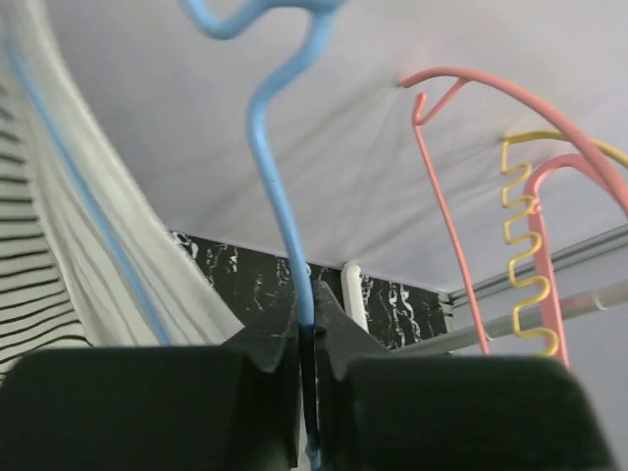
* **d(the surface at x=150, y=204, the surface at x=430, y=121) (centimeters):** 36.3
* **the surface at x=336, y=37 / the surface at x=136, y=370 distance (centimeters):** 33.3
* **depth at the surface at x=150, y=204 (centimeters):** 50.4
